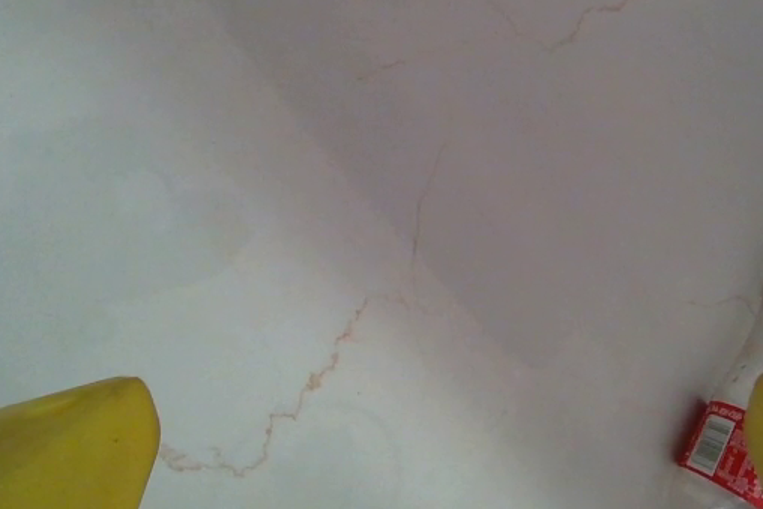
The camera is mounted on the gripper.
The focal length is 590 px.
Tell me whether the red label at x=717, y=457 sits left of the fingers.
no
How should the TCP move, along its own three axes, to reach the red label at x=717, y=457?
right: 157 mm, then down: 215 mm, then forward: 169 mm
